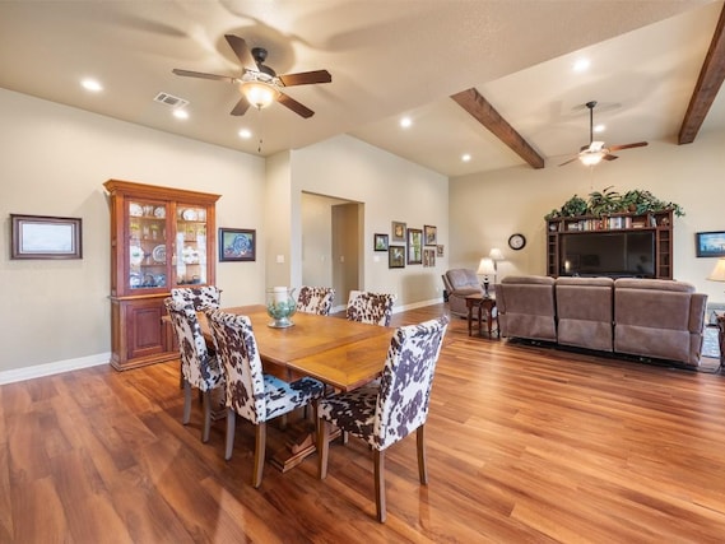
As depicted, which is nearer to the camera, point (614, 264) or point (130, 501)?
point (130, 501)

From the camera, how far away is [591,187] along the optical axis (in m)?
7.38

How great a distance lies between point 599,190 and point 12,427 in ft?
31.0

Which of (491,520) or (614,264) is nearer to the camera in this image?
(491,520)

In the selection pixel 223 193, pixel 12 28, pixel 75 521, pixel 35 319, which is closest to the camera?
pixel 75 521

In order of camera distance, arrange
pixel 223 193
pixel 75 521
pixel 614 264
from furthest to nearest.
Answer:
pixel 614 264 → pixel 223 193 → pixel 75 521

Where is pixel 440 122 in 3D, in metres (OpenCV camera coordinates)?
(1.23, -2.37, 5.42)

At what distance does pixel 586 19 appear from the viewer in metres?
2.35

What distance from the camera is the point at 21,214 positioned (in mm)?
3333

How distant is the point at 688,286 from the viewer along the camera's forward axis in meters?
3.43

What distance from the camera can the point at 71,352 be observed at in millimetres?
3690

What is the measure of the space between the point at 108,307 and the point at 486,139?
6425 mm

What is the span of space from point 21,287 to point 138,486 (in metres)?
2.88

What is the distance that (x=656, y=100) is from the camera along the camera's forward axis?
4898mm

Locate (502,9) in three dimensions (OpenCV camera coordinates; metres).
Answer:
(0.92, -1.73, 2.26)

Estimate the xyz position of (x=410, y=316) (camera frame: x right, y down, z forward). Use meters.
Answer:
(0.97, 0.90, 6.86)

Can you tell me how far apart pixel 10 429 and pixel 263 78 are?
3.18 m

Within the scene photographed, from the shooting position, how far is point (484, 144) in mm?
6557

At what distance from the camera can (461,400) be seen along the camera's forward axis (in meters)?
2.94

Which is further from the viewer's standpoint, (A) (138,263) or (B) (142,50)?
(A) (138,263)

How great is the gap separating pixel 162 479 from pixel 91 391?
5.94ft

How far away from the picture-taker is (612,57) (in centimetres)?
374

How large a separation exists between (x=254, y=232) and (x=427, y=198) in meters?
4.58
